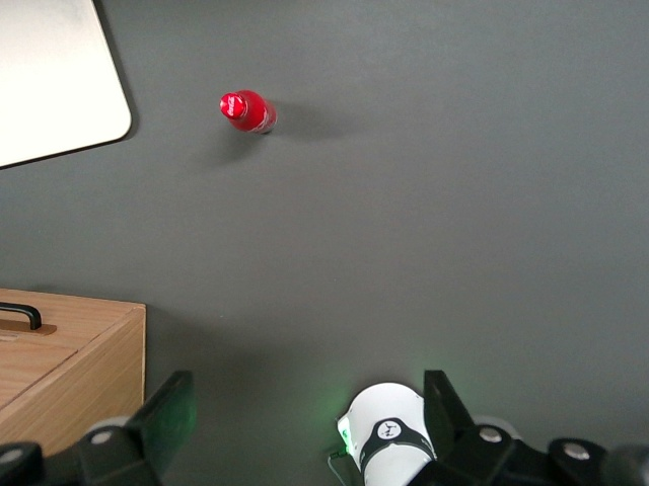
> The surface at (345,47): more than 1 meter from the lens or not? Format: JSON
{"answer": false}
> What's the camera depth reading for the surface at (499,264) in meters? Round it. Format: JSON
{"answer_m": 0.68}
> Work out how far the surface at (128,361) is from the camera's viewpoint. Answer in meters. Round it. Format: JSON
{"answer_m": 0.65}
> Range to the surface at (359,339) in meters? Round it. Format: JSON
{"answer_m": 0.71}
> distance camera the surface at (92,171)
Answer in meters. Round it. Format: JSON
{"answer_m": 0.63}
> Give me the range from the camera to the surface at (400,303). Answer in meters. Round it. Format: JSON
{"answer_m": 0.70}
> How far apart, point to point, are the surface at (499,264) and the surface at (359,262) in meters? Round it. Format: JSON
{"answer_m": 0.25}
